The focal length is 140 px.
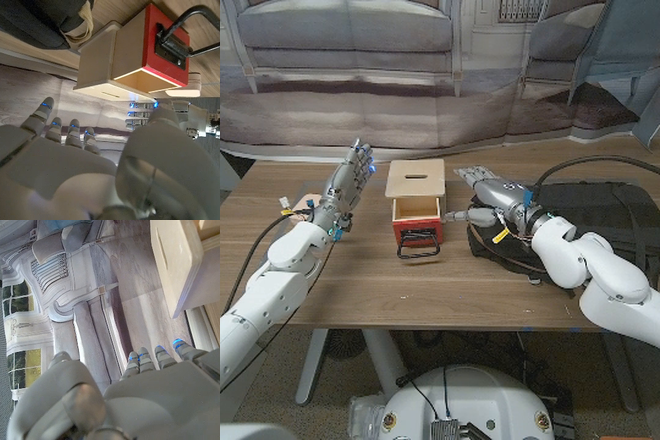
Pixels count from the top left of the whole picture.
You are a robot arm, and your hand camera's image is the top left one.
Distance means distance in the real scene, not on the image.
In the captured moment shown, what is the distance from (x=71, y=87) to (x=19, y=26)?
38.3 cm

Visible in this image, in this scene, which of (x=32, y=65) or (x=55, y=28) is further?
(x=32, y=65)

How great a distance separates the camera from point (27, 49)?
40.8cm

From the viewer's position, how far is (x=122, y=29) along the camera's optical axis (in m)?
0.255

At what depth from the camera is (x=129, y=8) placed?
22.6 cm

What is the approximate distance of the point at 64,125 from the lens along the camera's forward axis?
0.510m

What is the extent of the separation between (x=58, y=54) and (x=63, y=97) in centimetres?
14.5

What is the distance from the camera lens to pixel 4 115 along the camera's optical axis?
380 millimetres

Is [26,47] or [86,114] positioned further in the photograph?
[86,114]

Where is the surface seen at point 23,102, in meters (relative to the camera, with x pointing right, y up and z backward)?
(-0.282, 0.023, -0.413)

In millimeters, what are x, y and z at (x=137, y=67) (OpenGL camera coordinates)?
(40, 60, -212)

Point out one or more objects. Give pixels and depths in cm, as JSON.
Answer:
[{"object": "black handle", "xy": [195, 33], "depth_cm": 27.5}]

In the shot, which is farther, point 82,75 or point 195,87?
point 195,87

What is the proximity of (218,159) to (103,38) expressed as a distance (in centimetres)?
195.3

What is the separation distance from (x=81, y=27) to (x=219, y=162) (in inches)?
79.80

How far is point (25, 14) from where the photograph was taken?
0.132 metres

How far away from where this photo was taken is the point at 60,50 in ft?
1.286

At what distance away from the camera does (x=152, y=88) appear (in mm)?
318
